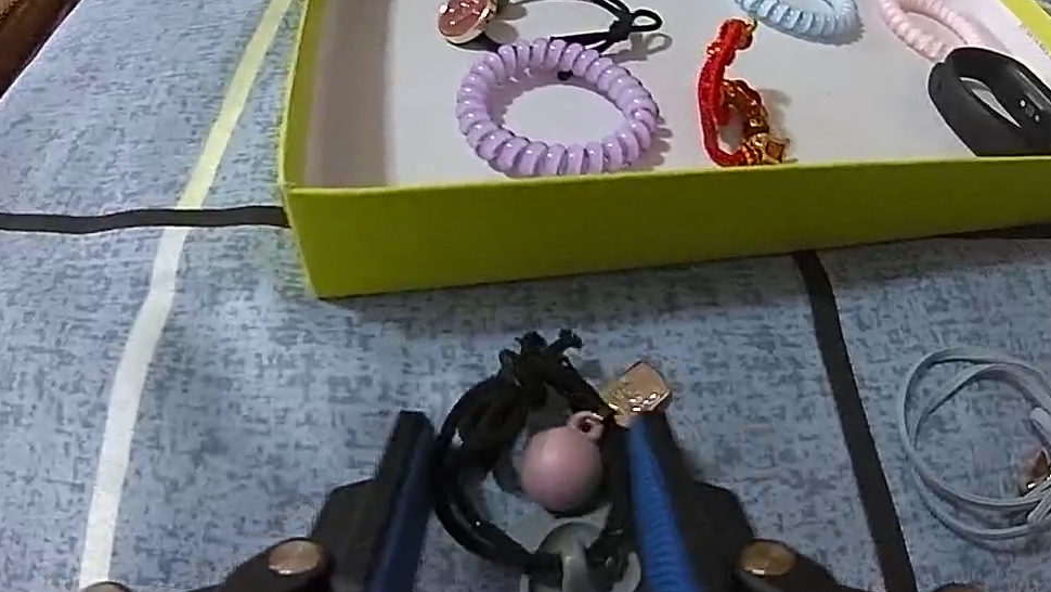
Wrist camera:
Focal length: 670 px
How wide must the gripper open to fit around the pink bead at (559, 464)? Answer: Roughly 14 mm
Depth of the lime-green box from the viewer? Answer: Roughly 121 mm
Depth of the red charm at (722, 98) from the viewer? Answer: Roughly 168 mm
